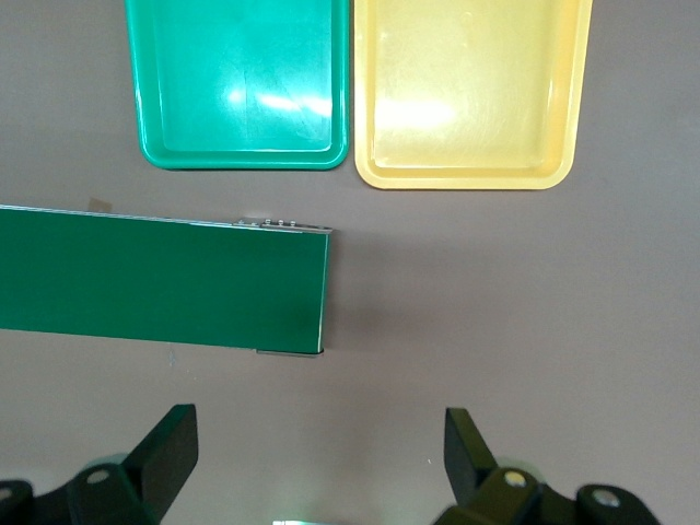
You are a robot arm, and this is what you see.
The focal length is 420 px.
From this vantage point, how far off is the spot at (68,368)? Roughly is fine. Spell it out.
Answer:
six hundred two millimetres
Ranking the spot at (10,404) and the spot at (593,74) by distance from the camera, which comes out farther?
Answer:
the spot at (10,404)
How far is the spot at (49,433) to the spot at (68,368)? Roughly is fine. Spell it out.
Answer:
one hundred sixteen millimetres
